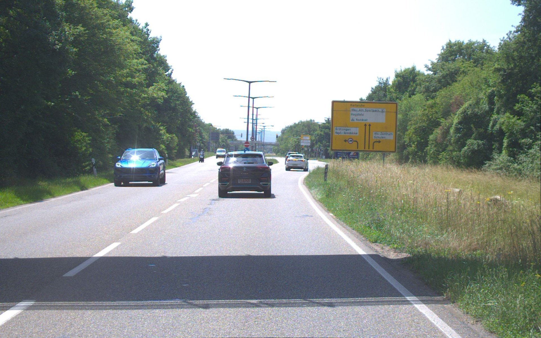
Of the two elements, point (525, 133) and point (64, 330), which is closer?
point (64, 330)

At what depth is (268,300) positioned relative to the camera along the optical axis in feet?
32.2

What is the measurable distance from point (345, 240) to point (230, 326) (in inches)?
329

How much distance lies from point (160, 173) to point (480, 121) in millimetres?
41321

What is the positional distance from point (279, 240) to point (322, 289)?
5687mm

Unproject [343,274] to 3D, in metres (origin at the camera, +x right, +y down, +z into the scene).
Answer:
(0.94, 1.35, 12.02)

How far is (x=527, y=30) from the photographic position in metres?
70.6

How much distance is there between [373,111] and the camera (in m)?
59.7

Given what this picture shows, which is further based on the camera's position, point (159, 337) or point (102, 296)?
point (102, 296)

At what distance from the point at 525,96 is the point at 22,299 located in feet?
218

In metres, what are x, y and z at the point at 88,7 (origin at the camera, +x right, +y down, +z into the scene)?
(-9.20, -8.03, 49.32)

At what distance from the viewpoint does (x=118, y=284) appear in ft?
35.5

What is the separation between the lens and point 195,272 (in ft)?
39.4

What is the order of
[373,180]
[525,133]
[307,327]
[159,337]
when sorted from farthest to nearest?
[525,133]
[373,180]
[307,327]
[159,337]

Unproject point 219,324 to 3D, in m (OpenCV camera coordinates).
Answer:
(-0.43, 1.38, 8.48)

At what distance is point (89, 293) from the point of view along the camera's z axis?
33.3ft

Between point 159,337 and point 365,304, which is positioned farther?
point 365,304

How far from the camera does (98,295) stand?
1004 cm

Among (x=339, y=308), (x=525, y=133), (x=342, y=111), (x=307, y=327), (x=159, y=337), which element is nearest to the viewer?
(x=159, y=337)

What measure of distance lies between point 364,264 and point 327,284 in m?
2.10

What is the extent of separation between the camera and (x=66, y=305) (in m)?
9.31

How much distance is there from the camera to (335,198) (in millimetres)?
28967

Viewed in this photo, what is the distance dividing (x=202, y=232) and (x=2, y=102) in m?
22.1
